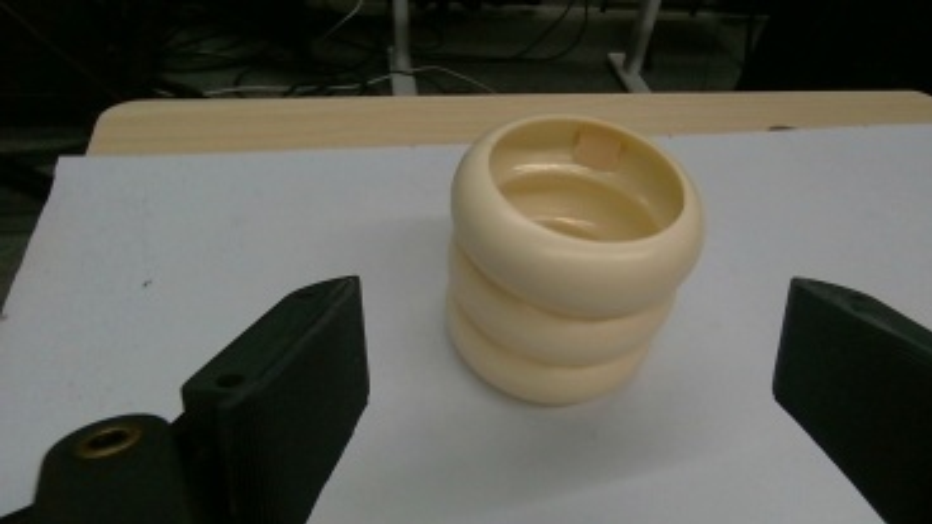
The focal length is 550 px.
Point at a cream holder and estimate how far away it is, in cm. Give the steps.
Position in the image: (576, 206)
Endpoints: (576, 117), (576, 401)
Size in the image = 401 - 117 = 284 px
Physical size ≈ 12.7 cm
Distance = focal length * physical size / size in the image = 550 * 12.7 / 284 = 24.6 cm
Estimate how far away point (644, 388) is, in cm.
27.0
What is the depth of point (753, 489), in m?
0.243
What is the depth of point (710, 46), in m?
2.045
